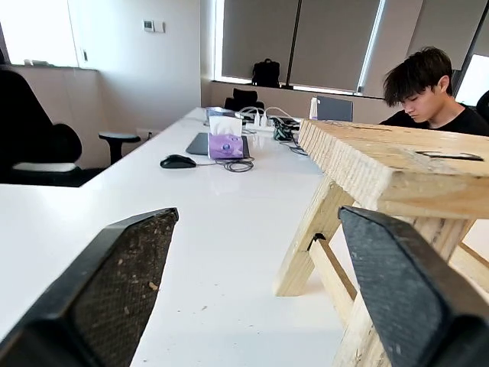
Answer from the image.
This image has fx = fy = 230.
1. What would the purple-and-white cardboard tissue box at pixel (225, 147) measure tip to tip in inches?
4.5
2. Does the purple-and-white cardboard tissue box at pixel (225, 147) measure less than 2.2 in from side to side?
no
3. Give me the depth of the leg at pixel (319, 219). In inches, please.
9.5
